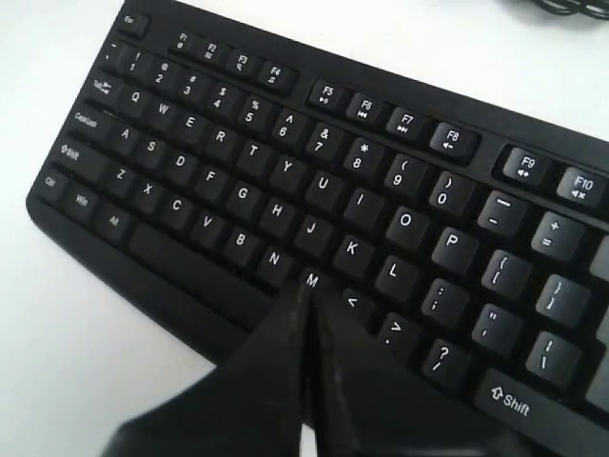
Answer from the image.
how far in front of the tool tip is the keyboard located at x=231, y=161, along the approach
~4.4in
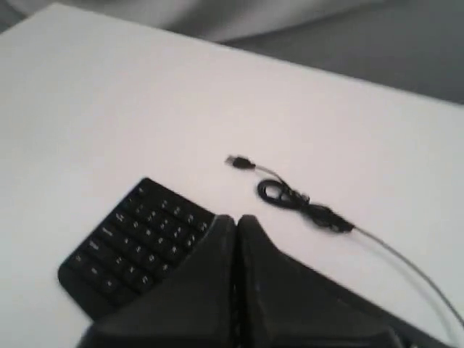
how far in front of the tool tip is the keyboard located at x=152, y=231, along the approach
~9.2in
